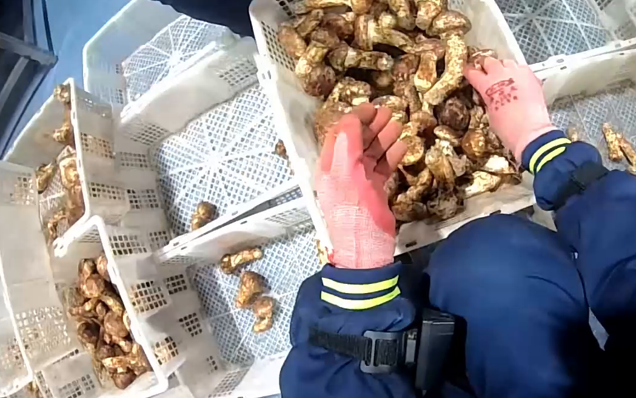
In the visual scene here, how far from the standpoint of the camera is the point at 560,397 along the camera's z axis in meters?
0.264

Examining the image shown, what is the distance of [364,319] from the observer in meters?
0.277

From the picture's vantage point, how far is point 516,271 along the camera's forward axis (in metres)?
0.305

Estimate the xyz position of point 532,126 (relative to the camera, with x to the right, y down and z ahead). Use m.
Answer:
(0.243, -0.092, 0.378)

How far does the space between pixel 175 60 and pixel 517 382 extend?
3.584ft

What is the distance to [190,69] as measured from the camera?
2.587 feet

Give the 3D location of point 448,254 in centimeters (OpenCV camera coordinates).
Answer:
(13.3, 5.6, 36.2)

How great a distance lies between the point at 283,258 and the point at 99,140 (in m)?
0.526

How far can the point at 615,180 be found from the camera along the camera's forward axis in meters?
0.278

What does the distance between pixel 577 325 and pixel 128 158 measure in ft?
3.390

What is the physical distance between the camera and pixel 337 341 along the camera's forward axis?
0.276 metres

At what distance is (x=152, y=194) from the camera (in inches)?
38.02

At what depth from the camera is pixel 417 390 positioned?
0.965 ft

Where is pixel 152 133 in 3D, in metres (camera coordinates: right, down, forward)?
(-0.456, -0.184, 0.940)

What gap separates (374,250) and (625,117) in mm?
797

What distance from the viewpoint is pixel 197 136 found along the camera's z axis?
92.6 cm
